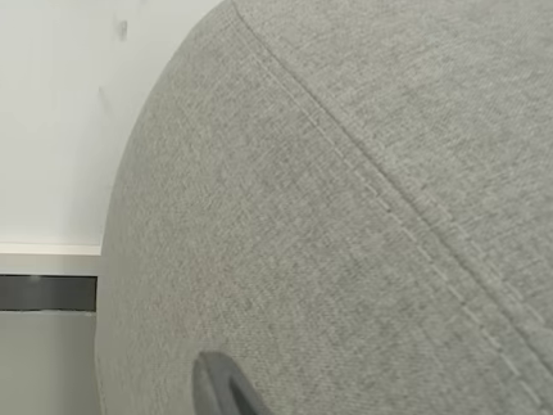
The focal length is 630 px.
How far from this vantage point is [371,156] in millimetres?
179

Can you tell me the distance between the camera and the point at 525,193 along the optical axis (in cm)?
15.1

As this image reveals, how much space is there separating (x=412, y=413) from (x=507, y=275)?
3.2cm

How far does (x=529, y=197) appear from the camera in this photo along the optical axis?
5.92 inches

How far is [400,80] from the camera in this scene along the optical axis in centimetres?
19.9

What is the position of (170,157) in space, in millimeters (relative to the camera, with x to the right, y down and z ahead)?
(-42, -21, 259)

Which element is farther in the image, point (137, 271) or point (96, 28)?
point (96, 28)

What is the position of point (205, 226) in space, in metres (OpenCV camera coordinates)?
(-0.023, 0.006, 0.213)

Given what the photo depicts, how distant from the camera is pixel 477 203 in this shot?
0.502ft

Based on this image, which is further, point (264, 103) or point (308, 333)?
point (264, 103)

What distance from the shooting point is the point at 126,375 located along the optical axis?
0.819 ft

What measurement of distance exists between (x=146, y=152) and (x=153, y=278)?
0.068m

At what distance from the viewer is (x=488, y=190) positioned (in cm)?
15.5

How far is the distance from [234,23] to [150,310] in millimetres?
120

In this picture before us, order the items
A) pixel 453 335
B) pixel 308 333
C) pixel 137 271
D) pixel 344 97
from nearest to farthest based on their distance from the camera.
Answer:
1. pixel 453 335
2. pixel 308 333
3. pixel 344 97
4. pixel 137 271

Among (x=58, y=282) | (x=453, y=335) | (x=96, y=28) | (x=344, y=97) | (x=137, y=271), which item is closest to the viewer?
(x=453, y=335)

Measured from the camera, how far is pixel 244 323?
6.91 inches

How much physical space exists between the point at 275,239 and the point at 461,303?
59 mm

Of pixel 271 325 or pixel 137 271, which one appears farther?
pixel 137 271

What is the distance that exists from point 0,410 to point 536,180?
411mm

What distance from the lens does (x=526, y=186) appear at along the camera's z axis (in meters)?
0.153

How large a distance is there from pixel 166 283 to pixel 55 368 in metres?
0.311

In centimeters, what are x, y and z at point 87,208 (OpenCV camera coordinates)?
(-14.9, -0.3, 50.3)
